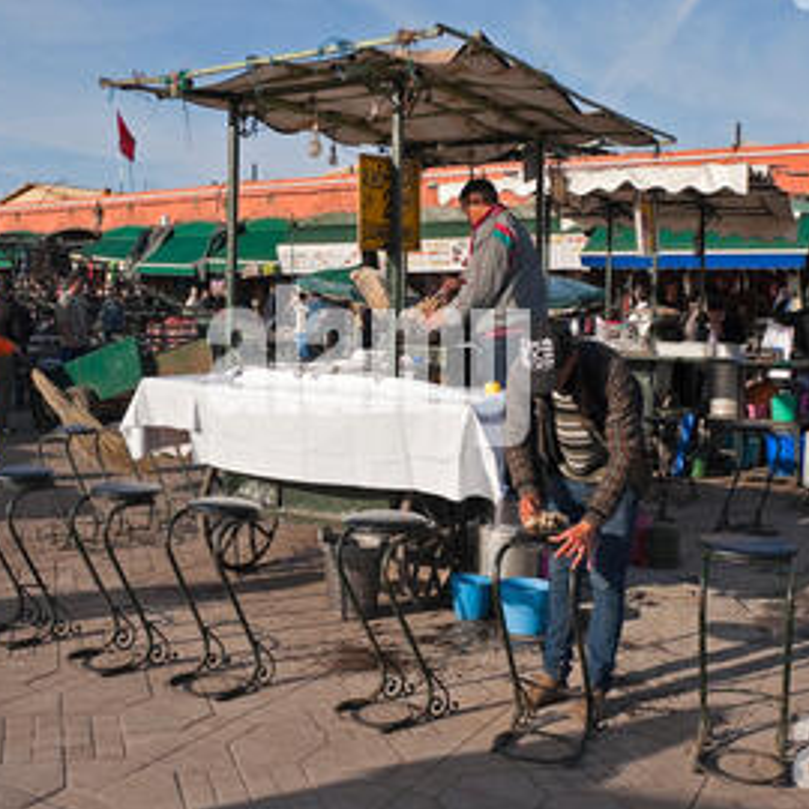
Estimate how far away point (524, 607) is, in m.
4.969
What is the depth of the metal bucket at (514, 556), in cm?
530.9
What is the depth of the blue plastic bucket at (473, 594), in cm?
533.6
